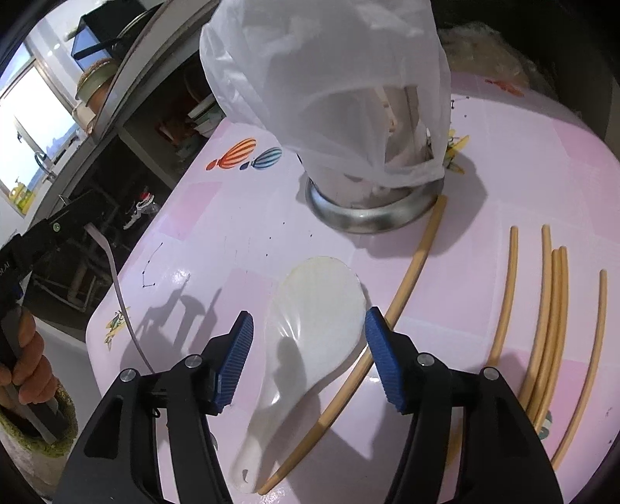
- pixel (295,384) distance to camera: 13 centimeters
- distance pixel (374,441) to pixel (468,394): 7 centimeters
- pixel (463,359)–pixel (289,211) distance: 18 centimeters
- deeper of pixel (463,359) and pixel (144,323): pixel (144,323)
